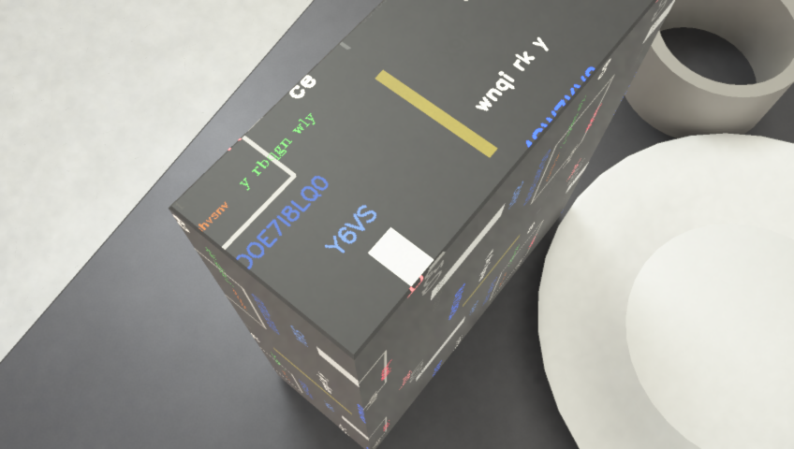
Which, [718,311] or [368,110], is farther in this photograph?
[718,311]

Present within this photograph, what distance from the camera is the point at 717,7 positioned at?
43.8 centimetres

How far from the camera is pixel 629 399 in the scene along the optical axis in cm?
35.8

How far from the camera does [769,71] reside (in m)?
0.427

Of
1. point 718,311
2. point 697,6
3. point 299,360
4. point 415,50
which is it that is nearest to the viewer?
point 415,50

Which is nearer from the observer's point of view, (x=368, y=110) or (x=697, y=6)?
(x=368, y=110)

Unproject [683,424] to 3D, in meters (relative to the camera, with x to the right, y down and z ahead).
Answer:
(0.140, 0.098, 0.357)

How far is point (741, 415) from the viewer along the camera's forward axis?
0.359 metres

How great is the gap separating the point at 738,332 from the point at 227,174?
298 mm

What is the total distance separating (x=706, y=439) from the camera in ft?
1.164

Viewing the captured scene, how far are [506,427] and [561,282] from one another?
7.8 cm

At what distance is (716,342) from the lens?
37.4 cm

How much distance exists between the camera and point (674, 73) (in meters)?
0.387

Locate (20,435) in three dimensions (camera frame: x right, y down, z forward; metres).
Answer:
(-0.183, 0.103, 0.355)

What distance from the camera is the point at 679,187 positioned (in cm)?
40.0

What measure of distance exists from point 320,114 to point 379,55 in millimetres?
24

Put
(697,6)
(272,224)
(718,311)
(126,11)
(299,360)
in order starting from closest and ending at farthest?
1. (272,224)
2. (299,360)
3. (718,311)
4. (697,6)
5. (126,11)

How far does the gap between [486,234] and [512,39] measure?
0.185ft

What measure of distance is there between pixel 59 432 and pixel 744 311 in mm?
351

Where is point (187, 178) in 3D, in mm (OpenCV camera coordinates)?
(-118, -26, 412)

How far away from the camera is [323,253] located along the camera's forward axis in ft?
0.581

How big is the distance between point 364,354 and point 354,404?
0.226ft

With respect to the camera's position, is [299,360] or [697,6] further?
[697,6]
